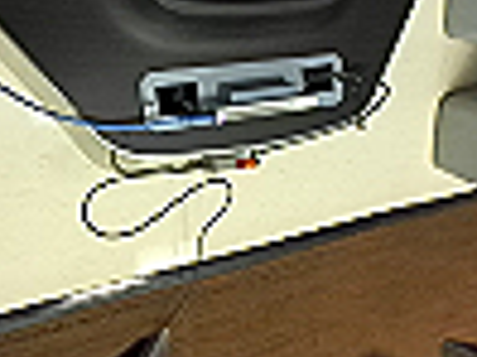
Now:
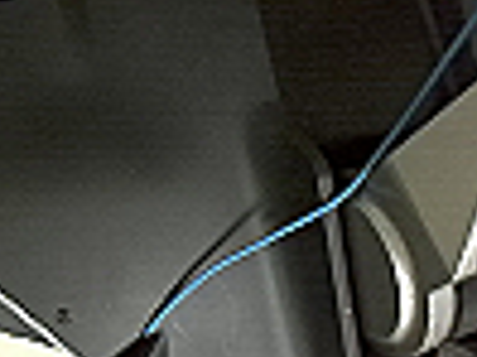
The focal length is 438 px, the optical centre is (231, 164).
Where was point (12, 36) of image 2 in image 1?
out of view
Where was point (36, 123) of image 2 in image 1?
out of view
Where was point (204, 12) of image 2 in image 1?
out of view
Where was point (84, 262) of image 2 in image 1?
out of view
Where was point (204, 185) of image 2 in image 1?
out of view
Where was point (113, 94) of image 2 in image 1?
out of view
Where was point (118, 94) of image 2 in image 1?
out of view
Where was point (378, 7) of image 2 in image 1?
out of view
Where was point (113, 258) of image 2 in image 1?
out of view
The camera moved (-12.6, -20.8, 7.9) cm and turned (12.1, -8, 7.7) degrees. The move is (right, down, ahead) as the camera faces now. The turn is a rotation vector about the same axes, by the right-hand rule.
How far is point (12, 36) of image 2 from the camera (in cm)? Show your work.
In image 1: out of view, so can't triangulate
Depth by eye ~ 27.8 cm
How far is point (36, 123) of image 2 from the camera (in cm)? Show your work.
In image 1: out of view, so can't triangulate
Depth by eye ~ 28.0 cm
